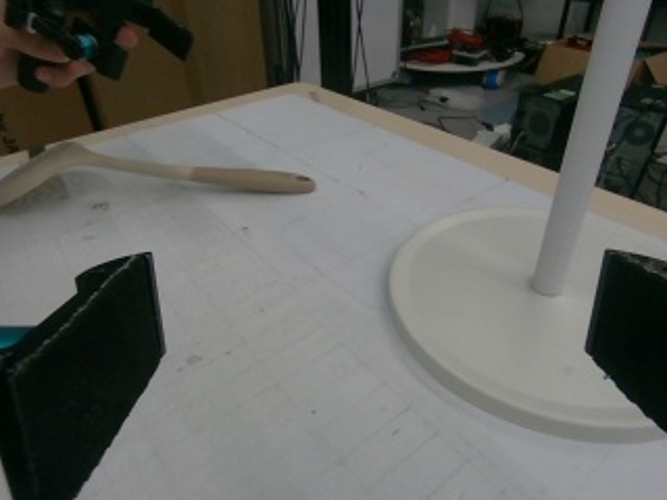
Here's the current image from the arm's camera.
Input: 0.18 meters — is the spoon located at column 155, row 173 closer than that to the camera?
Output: no
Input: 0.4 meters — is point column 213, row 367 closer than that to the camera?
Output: yes
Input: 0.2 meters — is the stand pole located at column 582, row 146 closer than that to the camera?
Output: no
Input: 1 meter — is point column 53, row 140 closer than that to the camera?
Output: no
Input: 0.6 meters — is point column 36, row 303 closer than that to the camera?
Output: yes
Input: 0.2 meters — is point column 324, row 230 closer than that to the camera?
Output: no
